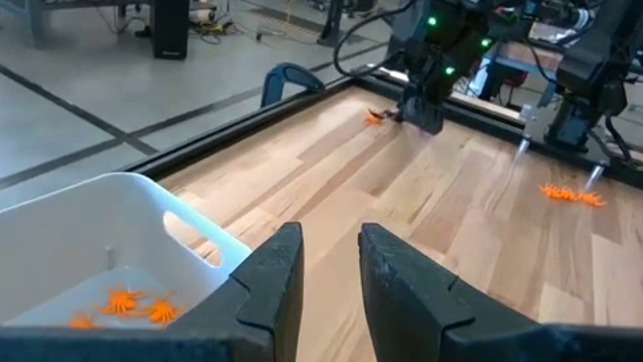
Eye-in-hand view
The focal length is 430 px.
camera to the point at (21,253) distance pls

0.253 meters

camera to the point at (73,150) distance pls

2.022 meters

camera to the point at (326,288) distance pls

0.355 meters

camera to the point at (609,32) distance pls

0.604 meters

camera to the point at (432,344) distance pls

0.064 meters

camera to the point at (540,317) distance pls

0.379 meters

